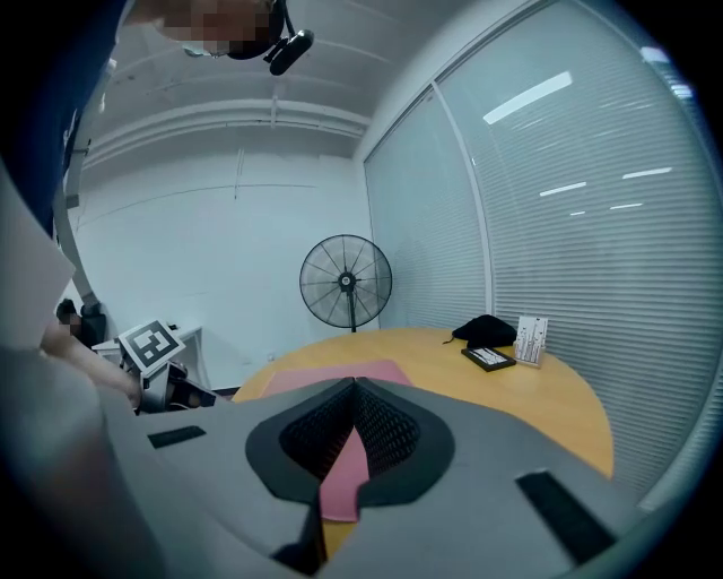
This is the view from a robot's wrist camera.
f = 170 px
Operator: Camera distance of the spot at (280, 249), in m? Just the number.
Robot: 1.494
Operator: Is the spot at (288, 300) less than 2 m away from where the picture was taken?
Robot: yes
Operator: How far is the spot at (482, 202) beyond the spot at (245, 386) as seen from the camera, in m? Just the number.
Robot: 0.270
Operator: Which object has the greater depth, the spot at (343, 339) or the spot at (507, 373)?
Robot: spot at (343, 339)
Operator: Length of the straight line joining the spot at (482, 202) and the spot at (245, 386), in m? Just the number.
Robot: 1.192
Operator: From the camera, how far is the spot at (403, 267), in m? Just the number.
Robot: 1.268
